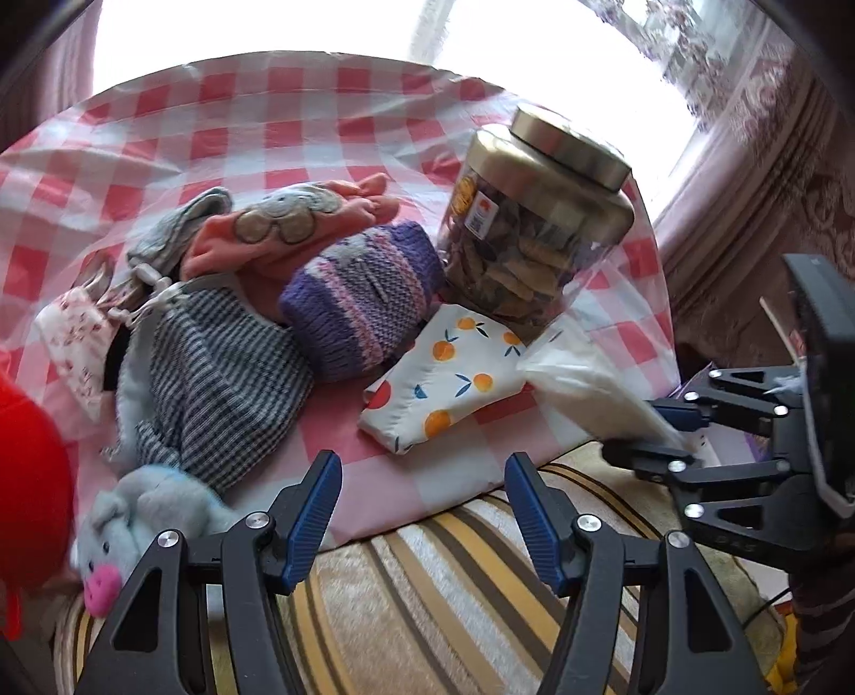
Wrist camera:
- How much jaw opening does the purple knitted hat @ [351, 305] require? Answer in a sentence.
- I'd say 7.6 centimeters.
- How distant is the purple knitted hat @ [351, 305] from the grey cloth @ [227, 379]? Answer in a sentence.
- My estimate is 8.0 centimeters.
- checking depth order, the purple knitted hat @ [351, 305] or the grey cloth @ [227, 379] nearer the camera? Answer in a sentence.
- The closer one is the grey cloth.
